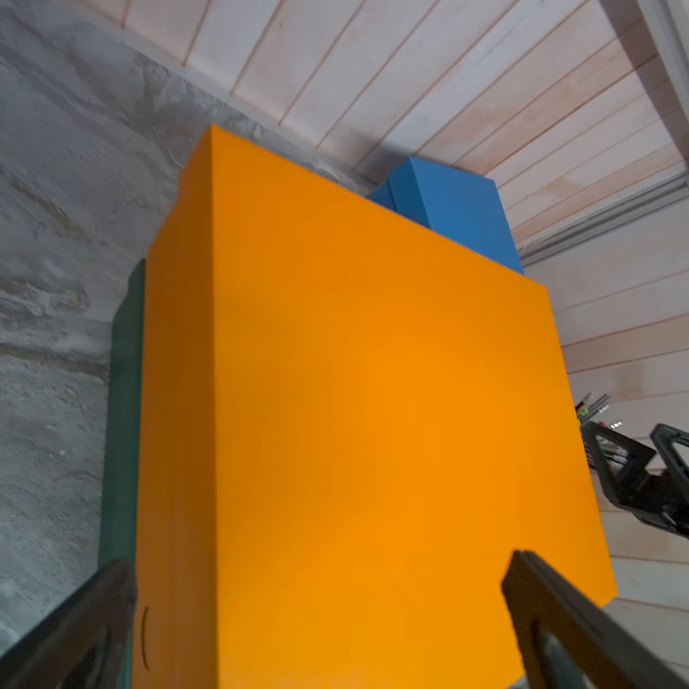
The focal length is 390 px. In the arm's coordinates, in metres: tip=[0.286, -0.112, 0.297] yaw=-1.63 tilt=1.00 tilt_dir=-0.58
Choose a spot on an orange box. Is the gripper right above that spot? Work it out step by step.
Orange box: pixel (363, 451)
Spot straight below the gripper: (231, 550)
Gap right in the image ≈ 0.062 m
Gap up in the image ≈ 0.036 m
Image right, in the arm's axes = (cos(yaw), sin(yaw)) = (cos(-1.63), sin(-1.63)) = (-0.059, -0.998)
Image up, in the arm's axes = (-sin(yaw), cos(yaw)) = (0.998, -0.059)
Move = gap right × image right + gap up × image up = 0.062 × (-0.059, -0.998) + 0.036 × (0.998, -0.059) = (0.032, -0.064) m
Goal = tip + move = (0.286, -0.112) + (0.032, -0.064) = (0.318, -0.176) m
Distance to move = √(0.032² + (-0.064)²) = 0.072 m
Lined up (within 0.02 m)? 0.072 ≥ 0.02, so no
